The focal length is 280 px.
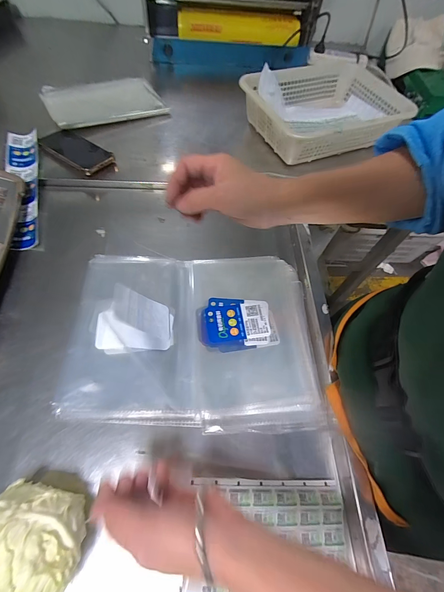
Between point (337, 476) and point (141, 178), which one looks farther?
point (141, 178)

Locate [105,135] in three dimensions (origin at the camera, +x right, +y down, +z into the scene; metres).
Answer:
(-0.267, -0.368, 0.641)

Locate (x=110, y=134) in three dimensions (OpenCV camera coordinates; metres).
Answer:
(-0.257, -0.371, 0.644)

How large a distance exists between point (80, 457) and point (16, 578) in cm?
12.2

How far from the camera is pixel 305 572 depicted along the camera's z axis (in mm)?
193

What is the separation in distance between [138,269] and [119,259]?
0.134ft

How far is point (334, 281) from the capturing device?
5.010 ft

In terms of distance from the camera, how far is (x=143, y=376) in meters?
0.404

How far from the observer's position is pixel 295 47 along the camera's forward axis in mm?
868

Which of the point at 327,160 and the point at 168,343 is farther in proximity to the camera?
the point at 327,160

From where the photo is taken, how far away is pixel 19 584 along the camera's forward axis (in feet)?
0.788

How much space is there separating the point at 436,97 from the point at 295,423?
3.608ft

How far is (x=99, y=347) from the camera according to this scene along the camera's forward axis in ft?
1.356

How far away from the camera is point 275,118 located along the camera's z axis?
0.578 m

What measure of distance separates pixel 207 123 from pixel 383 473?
2.550ft

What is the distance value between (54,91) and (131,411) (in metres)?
0.818

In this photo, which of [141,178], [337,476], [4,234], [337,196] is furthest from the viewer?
[141,178]

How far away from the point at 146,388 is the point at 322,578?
0.277 meters

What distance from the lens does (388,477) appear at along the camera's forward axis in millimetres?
300

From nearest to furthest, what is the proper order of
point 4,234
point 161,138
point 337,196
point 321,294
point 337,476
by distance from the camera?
point 337,196 → point 337,476 → point 4,234 → point 161,138 → point 321,294

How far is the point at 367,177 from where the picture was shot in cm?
27.5

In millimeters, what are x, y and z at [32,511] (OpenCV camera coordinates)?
(-186, 211, 274)

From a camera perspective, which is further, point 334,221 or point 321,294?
point 321,294
